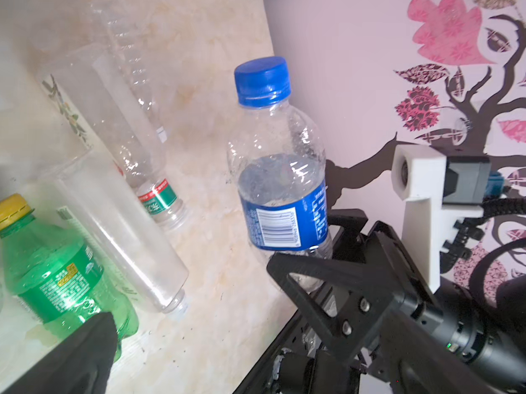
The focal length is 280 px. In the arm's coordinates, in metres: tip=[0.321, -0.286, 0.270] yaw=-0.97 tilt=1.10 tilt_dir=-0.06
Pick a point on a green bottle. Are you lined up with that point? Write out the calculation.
Green bottle: at (58, 269)
Where the gripper would land if lowered straight down: (37, 294)
Offset right in the image ≈ 0.008 m
Offset up in the image ≈ 0.017 m
Image right, in the arm's axes = (cos(yaw), sin(yaw)) = (cos(-0.97), sin(-0.97)) = (0.565, -0.825)
Image up, in the arm's axes = (-sin(yaw), cos(yaw)) = (0.825, 0.565)
Move = offset right * image right + offset up * image up = 0.008 * (0.565, -0.825) + 0.017 * (0.825, 0.565) = (0.019, 0.003) m
Goal = tip + move = (0.321, -0.286) + (0.019, 0.003) = (0.340, -0.283) m
Distance to move = sqrt(0.019^2 + 0.003^2) = 0.019 m
Lined up (within 0.02 m)? 0.019 < 0.02, so yes
